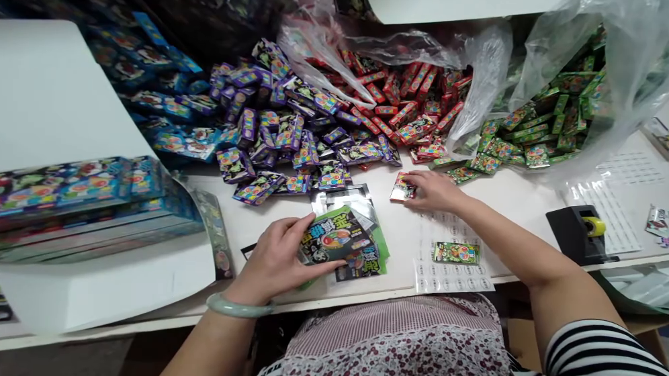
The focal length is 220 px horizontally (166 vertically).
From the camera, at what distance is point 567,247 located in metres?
0.282

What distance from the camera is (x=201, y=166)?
529mm

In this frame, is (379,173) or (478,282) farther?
(379,173)

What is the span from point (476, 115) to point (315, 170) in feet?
1.028

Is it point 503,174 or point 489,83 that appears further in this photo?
point 503,174

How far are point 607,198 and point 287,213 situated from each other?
0.703 m

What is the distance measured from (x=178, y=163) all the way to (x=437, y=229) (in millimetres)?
506

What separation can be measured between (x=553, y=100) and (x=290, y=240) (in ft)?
1.940

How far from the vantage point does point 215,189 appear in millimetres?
507

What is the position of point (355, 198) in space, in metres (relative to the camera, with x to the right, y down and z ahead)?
(0.040, 0.027, 0.434)

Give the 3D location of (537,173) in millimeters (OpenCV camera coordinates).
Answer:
(447, -53, 377)

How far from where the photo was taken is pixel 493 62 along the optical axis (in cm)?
29.5

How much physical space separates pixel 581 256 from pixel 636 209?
0.283m

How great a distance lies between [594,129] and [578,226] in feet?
0.849

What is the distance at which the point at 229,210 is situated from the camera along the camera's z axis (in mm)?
481

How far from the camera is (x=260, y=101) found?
0.495 meters

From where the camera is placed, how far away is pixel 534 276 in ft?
0.676

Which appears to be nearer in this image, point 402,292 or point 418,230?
point 402,292

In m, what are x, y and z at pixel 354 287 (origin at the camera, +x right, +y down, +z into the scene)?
(0.029, 0.218, 0.352)

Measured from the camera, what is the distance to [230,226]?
465 mm

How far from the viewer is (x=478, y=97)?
0.303m
